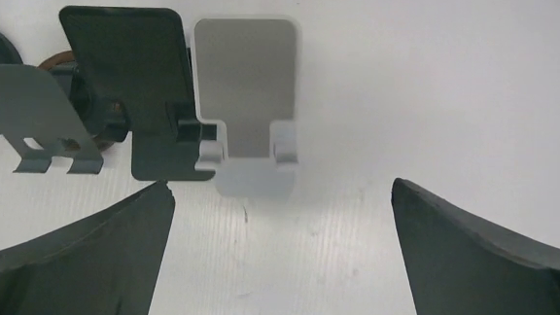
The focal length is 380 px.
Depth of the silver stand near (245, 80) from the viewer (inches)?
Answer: 9.0 inches.
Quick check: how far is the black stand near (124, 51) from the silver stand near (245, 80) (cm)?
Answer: 7.3 centimetres.
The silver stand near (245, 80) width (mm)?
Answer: 60 millimetres.
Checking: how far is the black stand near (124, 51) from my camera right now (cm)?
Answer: 22.4 centimetres.
